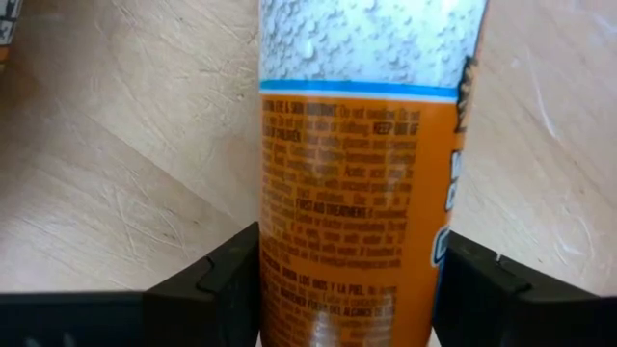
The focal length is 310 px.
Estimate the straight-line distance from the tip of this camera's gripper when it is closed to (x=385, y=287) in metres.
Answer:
0.045

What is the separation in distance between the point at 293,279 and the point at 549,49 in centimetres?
9.0

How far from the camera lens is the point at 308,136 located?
0.062 metres

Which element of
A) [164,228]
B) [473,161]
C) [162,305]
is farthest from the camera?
[164,228]

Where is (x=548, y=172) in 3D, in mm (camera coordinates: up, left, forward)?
(1, -71, 93)

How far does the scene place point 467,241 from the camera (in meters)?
0.083

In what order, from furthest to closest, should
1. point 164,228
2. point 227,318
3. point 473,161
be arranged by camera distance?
point 164,228, point 473,161, point 227,318

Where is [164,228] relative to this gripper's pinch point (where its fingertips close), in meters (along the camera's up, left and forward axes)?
(-0.001, 0.061, 0.000)

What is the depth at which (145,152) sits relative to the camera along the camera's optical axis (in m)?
0.103

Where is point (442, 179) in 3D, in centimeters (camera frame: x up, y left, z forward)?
(-0.1, -2.7, 6.4)

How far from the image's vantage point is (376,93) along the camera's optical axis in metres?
0.058

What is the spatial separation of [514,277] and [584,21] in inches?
2.85

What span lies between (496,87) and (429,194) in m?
0.043

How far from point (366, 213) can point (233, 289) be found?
0.032 m

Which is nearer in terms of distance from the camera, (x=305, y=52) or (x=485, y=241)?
(x=305, y=52)

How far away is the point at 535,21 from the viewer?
8.1 centimetres

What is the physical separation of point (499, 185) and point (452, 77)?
1.87 inches

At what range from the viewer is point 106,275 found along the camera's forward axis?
11.0cm

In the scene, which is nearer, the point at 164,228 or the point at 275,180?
the point at 275,180

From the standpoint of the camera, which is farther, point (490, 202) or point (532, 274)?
point (490, 202)

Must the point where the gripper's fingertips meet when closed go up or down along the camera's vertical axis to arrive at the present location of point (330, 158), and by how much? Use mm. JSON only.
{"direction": "up", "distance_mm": 21}

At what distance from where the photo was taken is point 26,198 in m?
0.102

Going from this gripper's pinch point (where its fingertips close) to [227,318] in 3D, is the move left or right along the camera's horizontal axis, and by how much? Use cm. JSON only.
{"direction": "left", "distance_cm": 2.7}

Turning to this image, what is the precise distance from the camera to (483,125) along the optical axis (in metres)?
0.087

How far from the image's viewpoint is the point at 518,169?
0.299 feet

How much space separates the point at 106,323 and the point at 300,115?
45 mm

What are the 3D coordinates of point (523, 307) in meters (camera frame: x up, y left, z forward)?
(-0.024, -0.038, 0.055)
